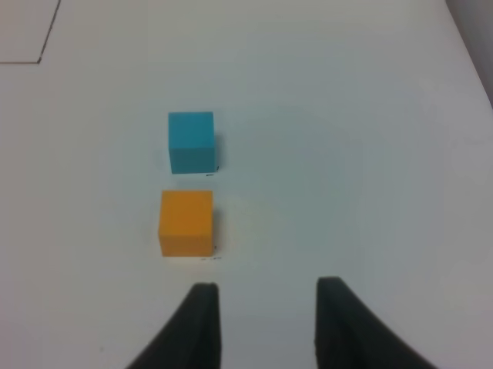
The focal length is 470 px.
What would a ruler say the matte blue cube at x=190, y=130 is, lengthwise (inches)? Around 2 inches.
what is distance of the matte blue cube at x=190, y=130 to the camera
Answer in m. Around 0.41 meters.
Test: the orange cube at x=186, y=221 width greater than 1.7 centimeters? Yes.
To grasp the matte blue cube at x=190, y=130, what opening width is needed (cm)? Around 4 centimeters.
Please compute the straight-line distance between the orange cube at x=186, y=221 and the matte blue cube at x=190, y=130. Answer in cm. Around 9 centimeters.
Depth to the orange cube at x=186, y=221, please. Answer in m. Around 0.36 meters.
